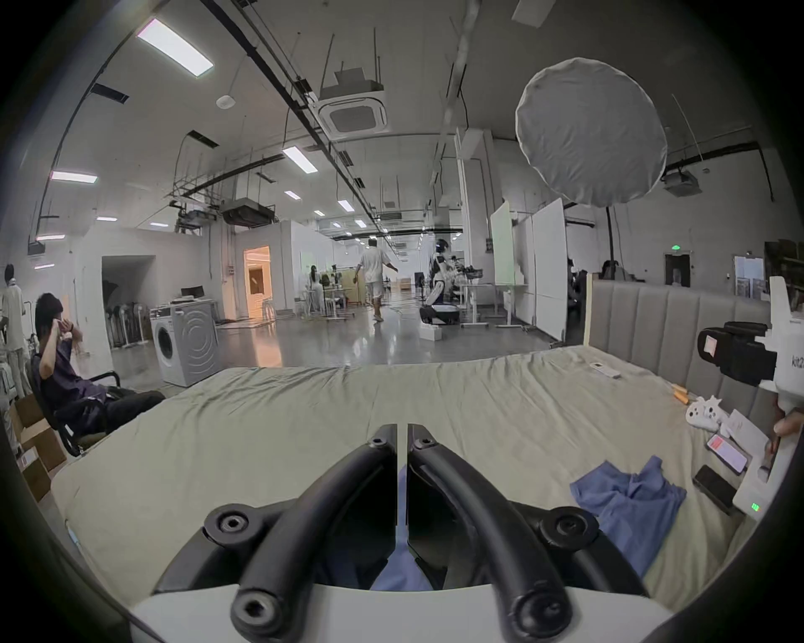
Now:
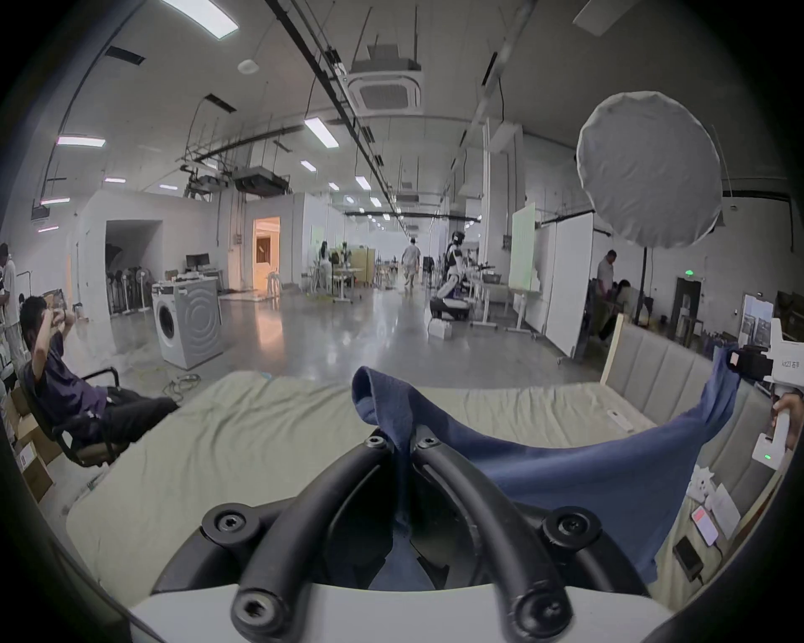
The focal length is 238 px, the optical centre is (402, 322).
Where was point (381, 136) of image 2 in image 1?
[359, 158]
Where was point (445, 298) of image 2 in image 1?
[434, 304]
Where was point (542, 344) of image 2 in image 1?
[533, 335]
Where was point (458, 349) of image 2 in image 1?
[450, 348]
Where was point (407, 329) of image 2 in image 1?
[399, 336]
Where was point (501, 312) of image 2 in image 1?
[492, 312]
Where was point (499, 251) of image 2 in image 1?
[484, 255]
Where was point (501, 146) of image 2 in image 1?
[471, 152]
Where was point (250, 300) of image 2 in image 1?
[246, 327]
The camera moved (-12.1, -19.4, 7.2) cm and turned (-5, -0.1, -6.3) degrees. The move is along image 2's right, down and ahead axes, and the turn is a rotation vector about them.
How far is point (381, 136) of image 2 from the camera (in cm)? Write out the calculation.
In image 1: (359, 158)
Lens distortion: too large to triangulate
Depth ≈ 555.8 cm
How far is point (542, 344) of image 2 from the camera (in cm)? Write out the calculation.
In image 1: (533, 335)
Lens distortion: too large to triangulate
Depth ≈ 311.9 cm
